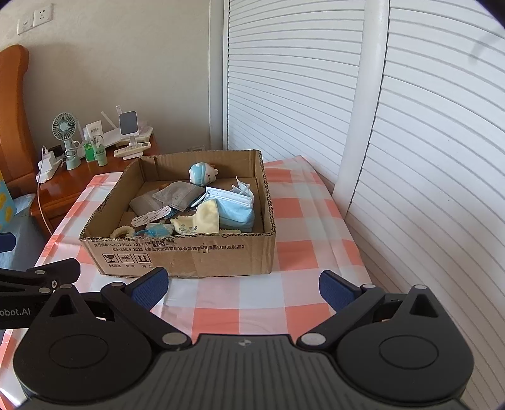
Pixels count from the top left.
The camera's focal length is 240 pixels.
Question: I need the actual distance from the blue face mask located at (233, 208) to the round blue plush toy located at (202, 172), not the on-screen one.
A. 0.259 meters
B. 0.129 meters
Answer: B.

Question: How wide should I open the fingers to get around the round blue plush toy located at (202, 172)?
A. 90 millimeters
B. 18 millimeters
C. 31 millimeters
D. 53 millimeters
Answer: D.

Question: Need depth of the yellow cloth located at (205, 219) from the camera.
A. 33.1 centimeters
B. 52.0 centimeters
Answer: A.

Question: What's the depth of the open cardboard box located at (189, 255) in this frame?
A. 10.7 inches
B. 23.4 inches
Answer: A.

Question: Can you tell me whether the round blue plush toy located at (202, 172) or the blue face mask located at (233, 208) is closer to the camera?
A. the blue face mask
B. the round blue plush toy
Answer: A.

